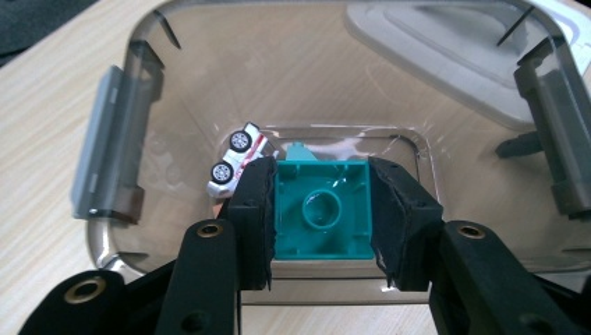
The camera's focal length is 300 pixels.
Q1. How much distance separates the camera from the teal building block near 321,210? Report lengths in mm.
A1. Around 107 mm.

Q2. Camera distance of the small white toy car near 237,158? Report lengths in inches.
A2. Roughly 9.0 in.

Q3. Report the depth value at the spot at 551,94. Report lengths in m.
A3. I'd say 0.166 m.

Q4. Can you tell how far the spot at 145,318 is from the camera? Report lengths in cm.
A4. About 6.2 cm.

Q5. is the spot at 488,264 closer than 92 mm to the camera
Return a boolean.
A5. True

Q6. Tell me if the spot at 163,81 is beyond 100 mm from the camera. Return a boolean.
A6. True

